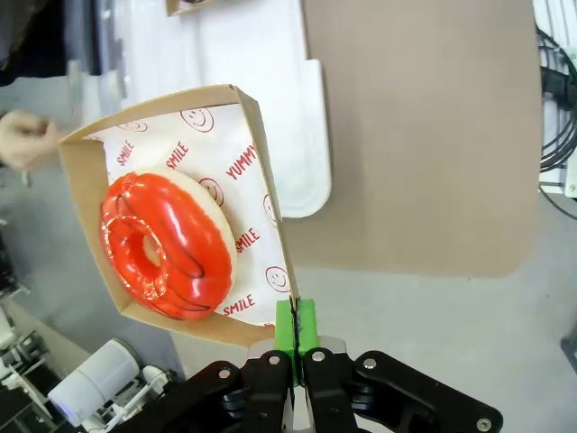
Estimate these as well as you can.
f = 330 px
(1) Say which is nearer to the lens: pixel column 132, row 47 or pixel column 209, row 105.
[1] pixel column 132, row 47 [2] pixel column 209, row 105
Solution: [2] pixel column 209, row 105
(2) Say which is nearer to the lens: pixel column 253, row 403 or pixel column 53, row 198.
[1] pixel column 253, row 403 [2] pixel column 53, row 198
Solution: [1] pixel column 253, row 403
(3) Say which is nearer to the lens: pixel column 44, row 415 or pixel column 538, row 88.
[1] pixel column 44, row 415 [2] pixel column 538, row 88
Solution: [2] pixel column 538, row 88
